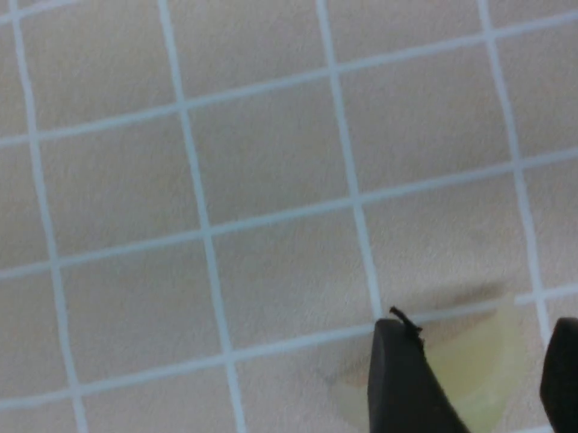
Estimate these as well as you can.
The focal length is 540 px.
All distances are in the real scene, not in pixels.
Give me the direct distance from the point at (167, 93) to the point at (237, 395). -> 0.097 m
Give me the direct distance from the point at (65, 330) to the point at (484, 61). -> 0.154 m
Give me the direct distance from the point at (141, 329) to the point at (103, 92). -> 0.076 m
